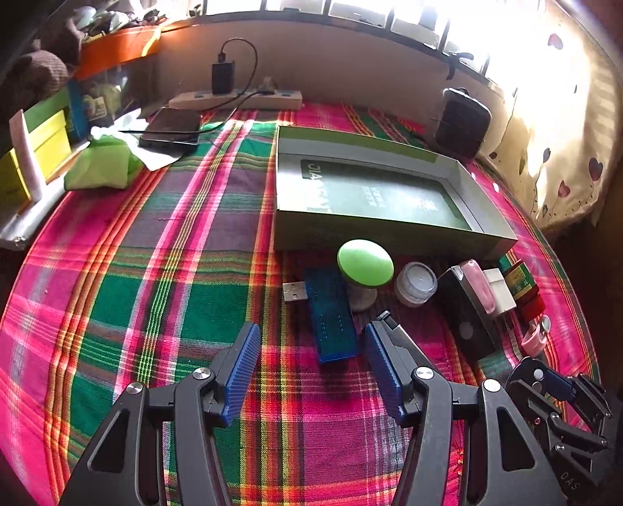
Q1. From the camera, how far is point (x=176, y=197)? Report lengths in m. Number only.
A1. 0.186

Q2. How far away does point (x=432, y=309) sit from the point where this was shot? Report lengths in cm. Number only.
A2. 15.4

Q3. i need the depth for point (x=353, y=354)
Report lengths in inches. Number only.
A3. 4.4

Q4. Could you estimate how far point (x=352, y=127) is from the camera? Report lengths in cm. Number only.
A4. 35.7

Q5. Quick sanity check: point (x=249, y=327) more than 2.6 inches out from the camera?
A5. yes

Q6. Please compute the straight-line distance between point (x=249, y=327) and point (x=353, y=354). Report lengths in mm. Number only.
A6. 52

